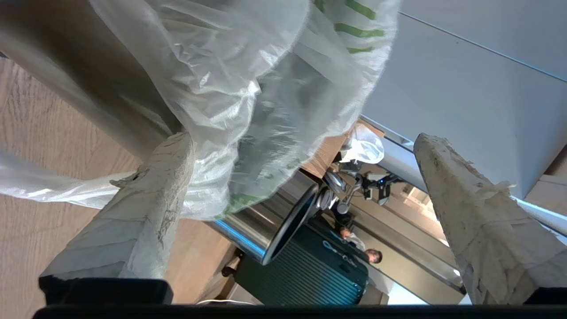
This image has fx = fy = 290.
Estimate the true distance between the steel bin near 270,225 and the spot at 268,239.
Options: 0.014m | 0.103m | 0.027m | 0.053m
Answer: 0.027m
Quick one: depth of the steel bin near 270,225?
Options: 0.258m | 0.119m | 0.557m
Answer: 0.557m
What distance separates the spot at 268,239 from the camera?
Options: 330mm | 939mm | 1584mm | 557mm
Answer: 557mm
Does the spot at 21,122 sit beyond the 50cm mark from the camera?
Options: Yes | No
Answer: No
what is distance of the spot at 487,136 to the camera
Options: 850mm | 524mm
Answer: 850mm
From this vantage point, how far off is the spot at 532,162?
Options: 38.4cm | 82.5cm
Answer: 82.5cm
